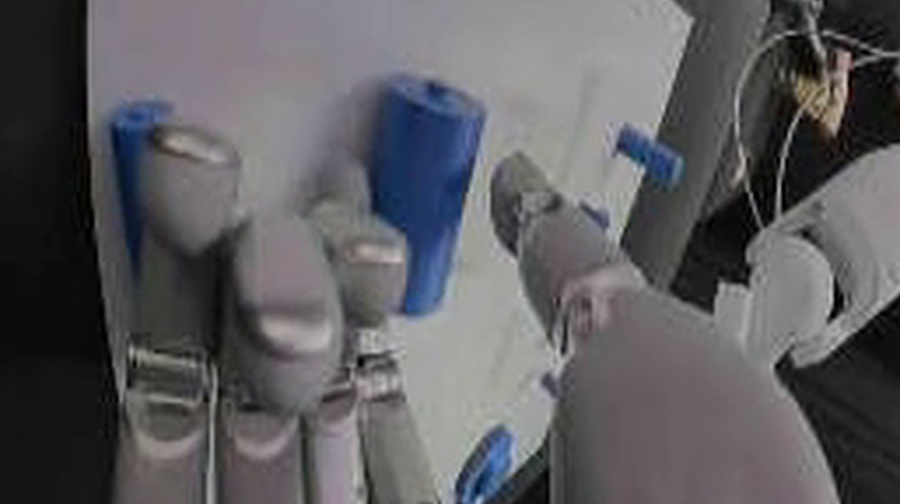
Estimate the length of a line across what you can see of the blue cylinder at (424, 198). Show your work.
Physical span ≈ 2.9 cm
Edge pixels: (372, 186), (464, 207)
Apparent span = √((464 - 372)² + (207 - 186)²) = 94 px
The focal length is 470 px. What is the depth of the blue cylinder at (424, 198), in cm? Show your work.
Distance = focal length · physical span / apparent span = 470 · 2.9 / 94 = 14.5 cm
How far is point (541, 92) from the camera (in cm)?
21.3
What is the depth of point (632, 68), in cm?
27.8
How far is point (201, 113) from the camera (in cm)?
10.7
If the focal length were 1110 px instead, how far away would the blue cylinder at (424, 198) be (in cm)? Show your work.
Distance = focal length · physical span / apparent span = 1110 · 2.9 / 94 = 34.2 cm
